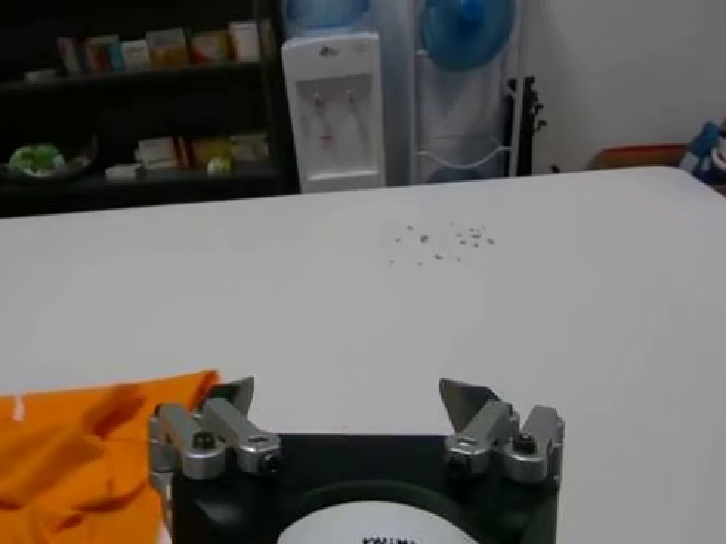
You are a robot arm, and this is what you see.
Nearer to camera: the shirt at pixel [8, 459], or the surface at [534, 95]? the shirt at pixel [8, 459]
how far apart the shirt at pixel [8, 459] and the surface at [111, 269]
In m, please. 0.268 m
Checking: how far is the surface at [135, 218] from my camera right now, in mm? 654 mm
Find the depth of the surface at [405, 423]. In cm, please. 32.6 cm
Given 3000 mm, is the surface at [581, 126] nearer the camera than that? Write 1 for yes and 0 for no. 1
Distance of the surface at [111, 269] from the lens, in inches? 21.1 in
